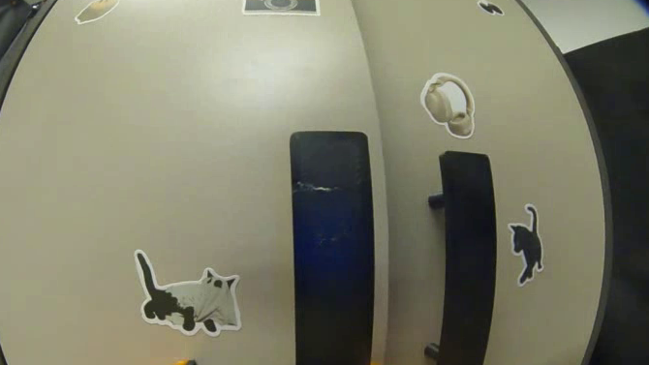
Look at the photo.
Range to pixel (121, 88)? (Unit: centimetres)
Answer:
15.2
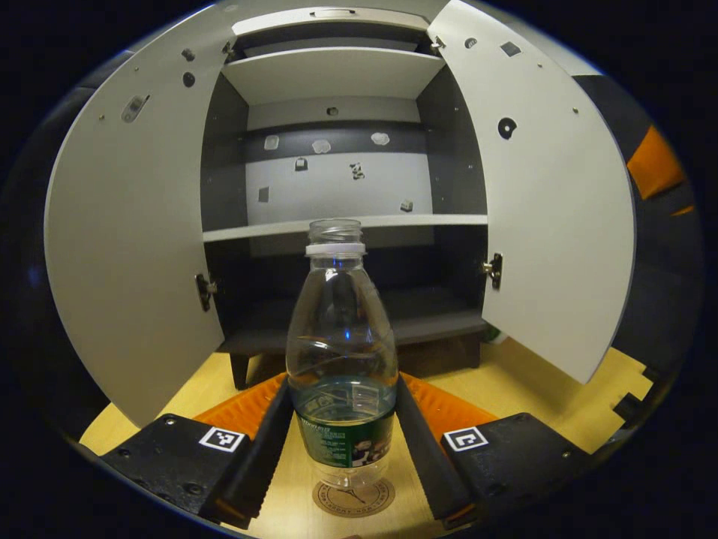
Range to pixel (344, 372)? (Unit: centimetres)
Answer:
10.4
